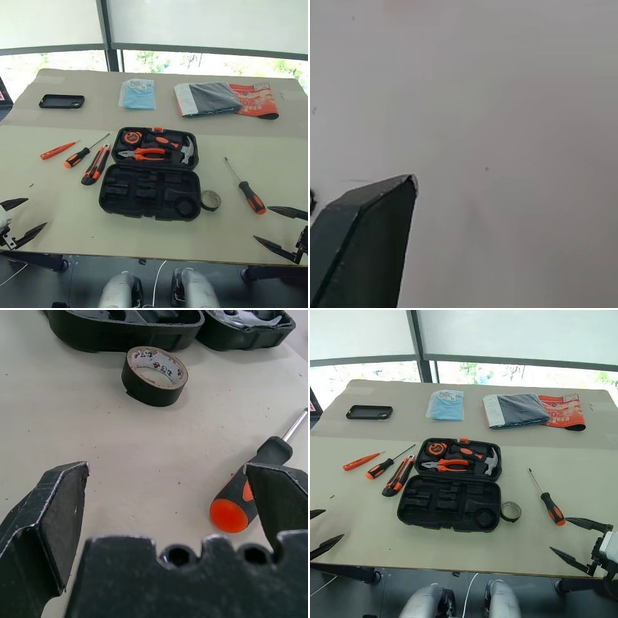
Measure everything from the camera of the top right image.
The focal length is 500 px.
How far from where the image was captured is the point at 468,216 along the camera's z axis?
0.129 metres

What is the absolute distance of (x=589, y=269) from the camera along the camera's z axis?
0.359ft

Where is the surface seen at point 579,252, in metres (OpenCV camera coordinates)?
(0.027, 0.023, 0.112)

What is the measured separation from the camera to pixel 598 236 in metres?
0.112

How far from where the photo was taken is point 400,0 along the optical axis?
0.198 m

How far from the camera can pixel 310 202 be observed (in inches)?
6.50

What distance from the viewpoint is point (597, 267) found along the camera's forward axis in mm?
109

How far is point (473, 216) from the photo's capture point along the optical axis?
0.420 ft

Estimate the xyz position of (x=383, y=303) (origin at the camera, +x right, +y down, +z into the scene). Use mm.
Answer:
(-13, 25, 83)

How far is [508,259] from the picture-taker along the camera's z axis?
118 millimetres

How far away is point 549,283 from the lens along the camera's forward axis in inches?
4.40
